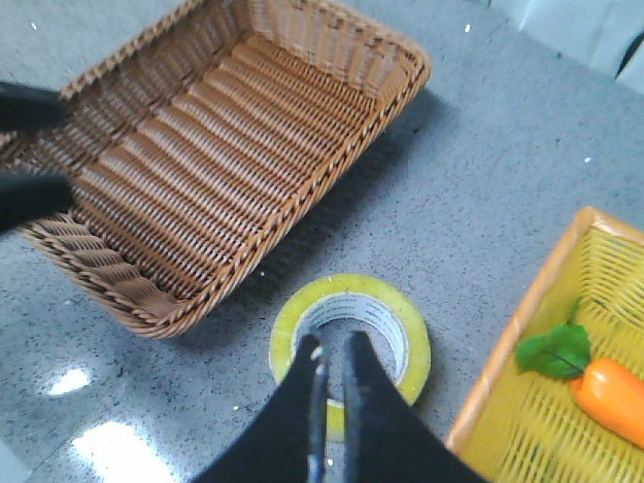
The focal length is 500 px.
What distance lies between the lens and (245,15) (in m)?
0.53

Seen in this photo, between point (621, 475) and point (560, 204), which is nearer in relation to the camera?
point (621, 475)

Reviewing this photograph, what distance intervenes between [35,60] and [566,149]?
1.826 feet

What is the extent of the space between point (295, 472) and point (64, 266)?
13.36 inches

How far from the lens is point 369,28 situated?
0.46 meters

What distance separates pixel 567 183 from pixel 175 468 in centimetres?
40.3

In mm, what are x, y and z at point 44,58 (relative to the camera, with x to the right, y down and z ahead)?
(-299, -198, 549)

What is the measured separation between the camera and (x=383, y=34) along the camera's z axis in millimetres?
459

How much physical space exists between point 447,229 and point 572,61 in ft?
0.85

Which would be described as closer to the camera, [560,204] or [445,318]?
[445,318]

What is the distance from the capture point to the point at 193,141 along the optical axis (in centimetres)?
47.5

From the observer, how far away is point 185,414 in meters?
0.37

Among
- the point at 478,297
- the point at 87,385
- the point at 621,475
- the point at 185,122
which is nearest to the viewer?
the point at 621,475

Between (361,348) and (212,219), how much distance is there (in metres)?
0.35

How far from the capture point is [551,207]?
452 mm

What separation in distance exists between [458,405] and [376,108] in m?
0.28

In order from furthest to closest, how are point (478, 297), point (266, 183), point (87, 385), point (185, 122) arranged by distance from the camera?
point (185, 122) → point (266, 183) → point (478, 297) → point (87, 385)

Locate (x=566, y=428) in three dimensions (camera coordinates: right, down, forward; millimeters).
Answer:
(170, 130, 355)

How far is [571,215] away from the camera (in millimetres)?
448

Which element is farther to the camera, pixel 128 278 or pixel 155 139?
pixel 155 139

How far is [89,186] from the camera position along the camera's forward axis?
45.1cm

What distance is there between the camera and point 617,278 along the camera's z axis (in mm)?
380

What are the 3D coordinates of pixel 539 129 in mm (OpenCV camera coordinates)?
(214, -111, 496)
